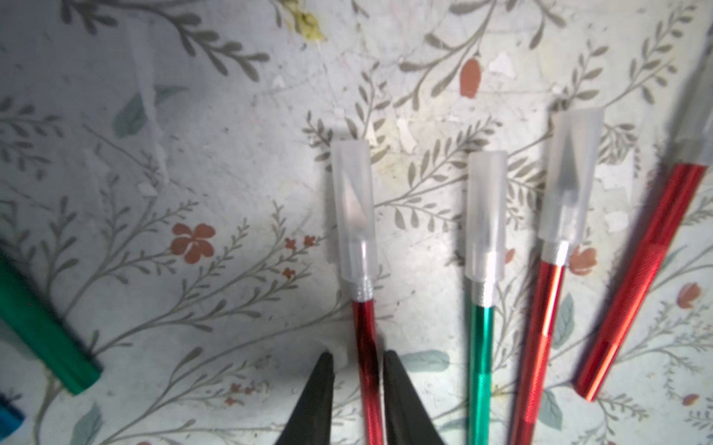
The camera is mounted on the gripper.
The whitish protective cap seen at 352,251 measures 0.01 m across.
End to end, the whitish protective cap seen at 352,251 spans about 0.04 m.
The camera is separated from the translucent protective cap seen at 565,167 by 0.08 m.
